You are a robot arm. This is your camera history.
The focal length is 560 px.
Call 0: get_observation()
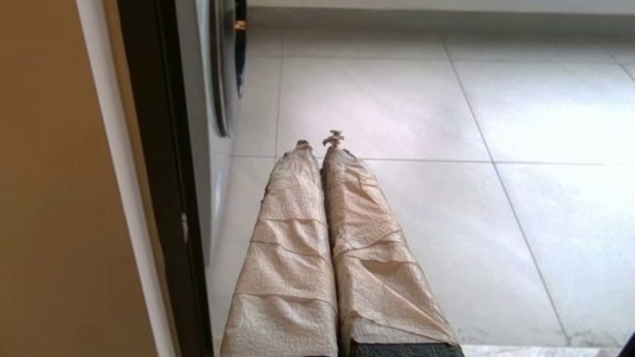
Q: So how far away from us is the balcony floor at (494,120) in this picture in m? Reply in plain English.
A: From where the picture was taken, the balcony floor at (494,120) is about 1.73 meters away.
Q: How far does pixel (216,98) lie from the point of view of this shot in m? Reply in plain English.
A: The picture puts pixel (216,98) at a depth of 1.02 meters.
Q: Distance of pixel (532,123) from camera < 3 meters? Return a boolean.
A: True
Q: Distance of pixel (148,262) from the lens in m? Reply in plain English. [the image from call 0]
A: Along the camera's viewing axis, pixel (148,262) is 0.67 meters out.
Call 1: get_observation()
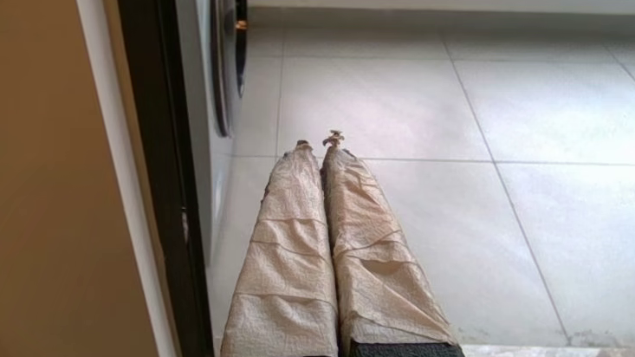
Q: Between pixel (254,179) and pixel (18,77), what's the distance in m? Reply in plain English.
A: The actual distance between pixel (254,179) and pixel (18,77) is close to 1.05 meters.
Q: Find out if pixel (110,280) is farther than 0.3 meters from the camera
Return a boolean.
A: True
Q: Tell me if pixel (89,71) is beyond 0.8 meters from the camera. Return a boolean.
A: False
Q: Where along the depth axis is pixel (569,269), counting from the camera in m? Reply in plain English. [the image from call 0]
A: Pixel (569,269) sits 1.31 meters from the camera.
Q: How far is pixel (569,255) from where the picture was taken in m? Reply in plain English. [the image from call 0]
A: Pixel (569,255) has a depth from the camera of 1.34 meters.
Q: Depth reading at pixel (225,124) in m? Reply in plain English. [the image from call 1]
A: Relative to the camera, pixel (225,124) sits at a depth of 1.10 meters.
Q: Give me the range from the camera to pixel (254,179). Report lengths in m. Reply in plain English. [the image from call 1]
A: Measured from the camera, pixel (254,179) is 1.50 meters away.
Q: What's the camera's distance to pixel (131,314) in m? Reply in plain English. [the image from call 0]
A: Pixel (131,314) has a depth from the camera of 0.66 meters.
